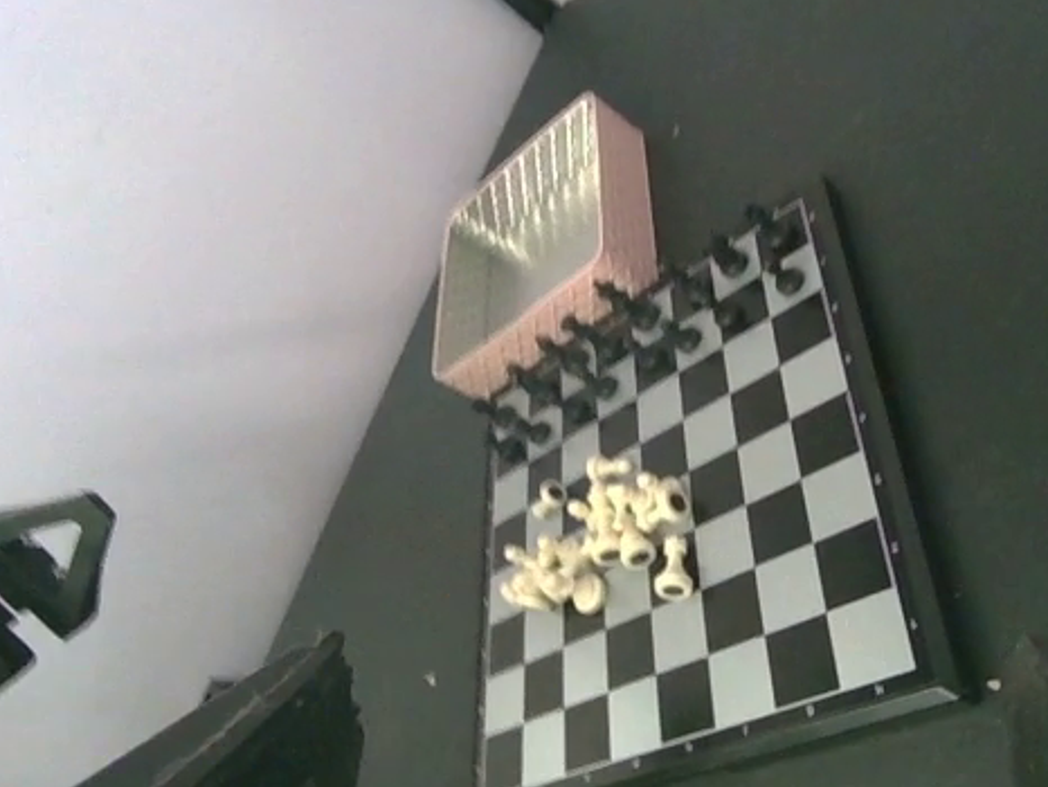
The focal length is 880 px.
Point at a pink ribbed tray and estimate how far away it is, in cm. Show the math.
Position in the image: (558, 221)
Endpoints: (434, 347), (644, 164)
Apparent size = √((644 - 434)² + (347 - 164)²) = 279 px
Real size ≈ 20.0 cm
Depth = focal length × real size / apparent size = 880 × 20.0 / 279 = 63.1 cm
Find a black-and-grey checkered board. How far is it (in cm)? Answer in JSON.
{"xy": [797, 646], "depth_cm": 36.4}
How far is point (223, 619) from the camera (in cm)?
78.4
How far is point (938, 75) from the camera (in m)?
0.468
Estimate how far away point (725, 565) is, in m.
0.407
